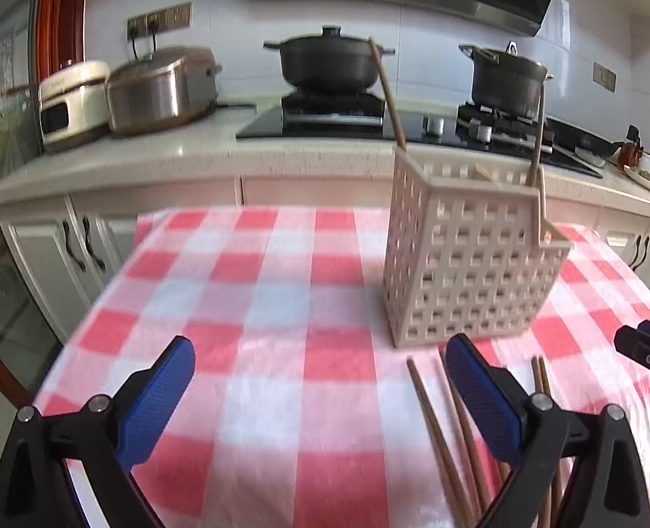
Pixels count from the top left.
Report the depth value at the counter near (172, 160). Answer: Roughly 40.1 centimetres.
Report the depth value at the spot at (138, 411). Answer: Roughly 6.6 centimetres.
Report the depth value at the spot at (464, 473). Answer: Roughly 15.3 centimetres.
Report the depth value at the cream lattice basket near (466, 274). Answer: Roughly 19.9 centimetres.
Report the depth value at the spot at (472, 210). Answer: Roughly 17.0 centimetres.
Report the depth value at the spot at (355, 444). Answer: Roughly 17.8 centimetres.
